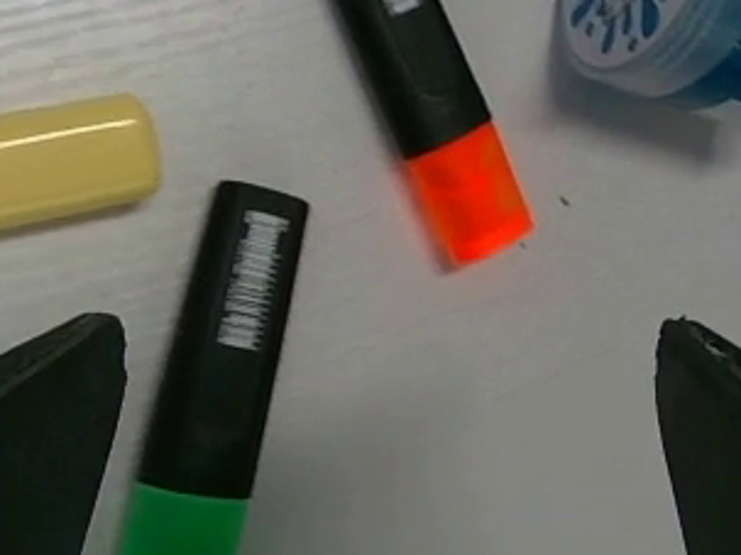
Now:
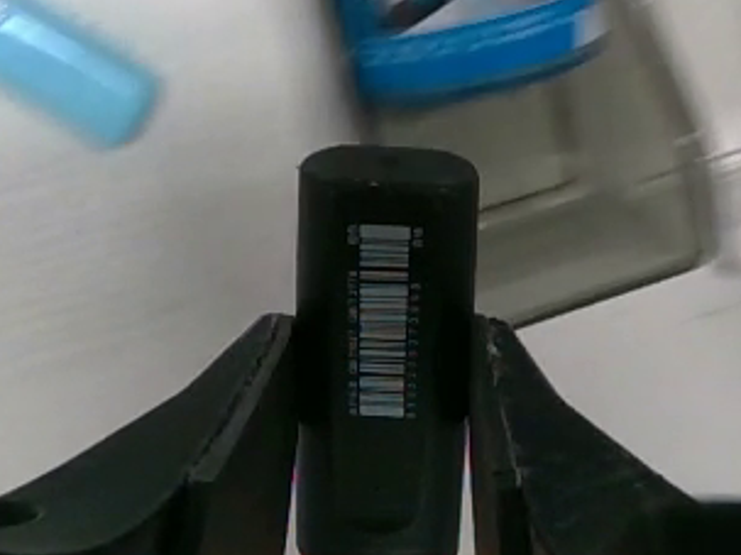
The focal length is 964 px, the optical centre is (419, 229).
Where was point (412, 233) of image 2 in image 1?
moved
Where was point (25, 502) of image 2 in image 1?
on the gripper
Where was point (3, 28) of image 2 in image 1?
out of view
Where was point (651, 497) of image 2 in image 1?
on the gripper
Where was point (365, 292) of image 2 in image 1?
moved
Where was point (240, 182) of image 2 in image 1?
out of view
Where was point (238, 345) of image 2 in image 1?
on the gripper
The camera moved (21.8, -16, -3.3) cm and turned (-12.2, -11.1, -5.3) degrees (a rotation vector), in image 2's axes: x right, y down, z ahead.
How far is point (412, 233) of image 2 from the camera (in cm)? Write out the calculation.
In image 1: it moved, so can't triangulate
Depth: about 12.9 cm
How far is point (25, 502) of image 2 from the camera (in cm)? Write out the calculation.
In image 1: it moves with the camera, so can't triangulate
Depth: about 7.7 cm
